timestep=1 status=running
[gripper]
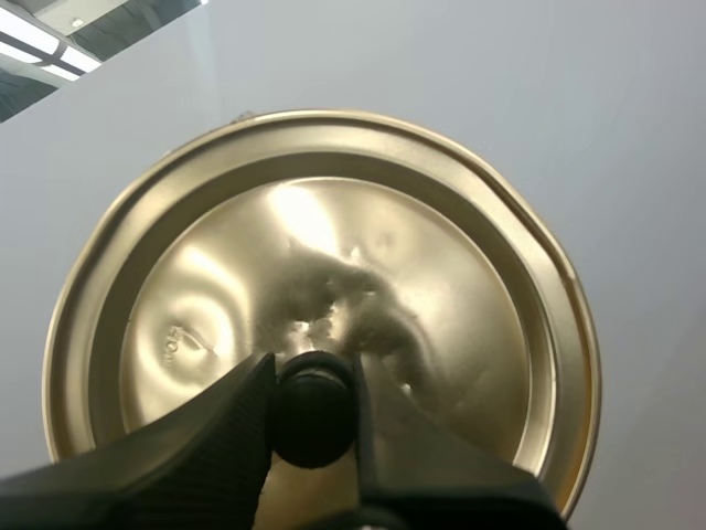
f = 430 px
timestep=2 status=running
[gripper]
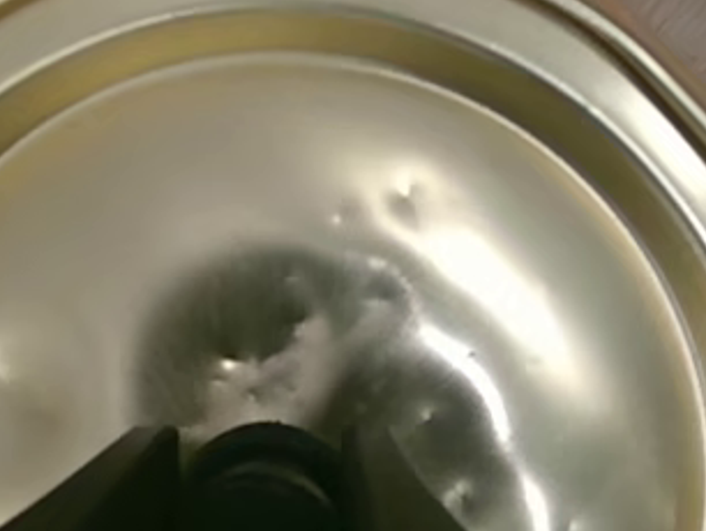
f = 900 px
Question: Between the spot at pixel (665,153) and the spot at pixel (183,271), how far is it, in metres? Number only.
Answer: 0.076

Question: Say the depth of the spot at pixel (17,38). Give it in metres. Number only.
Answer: 0.130

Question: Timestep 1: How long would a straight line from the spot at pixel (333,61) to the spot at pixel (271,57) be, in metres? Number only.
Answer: 0.063

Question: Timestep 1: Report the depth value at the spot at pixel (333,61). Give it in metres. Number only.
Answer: 0.431

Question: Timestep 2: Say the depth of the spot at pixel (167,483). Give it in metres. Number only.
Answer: 0.121

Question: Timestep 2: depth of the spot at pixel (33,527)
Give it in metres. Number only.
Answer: 0.094

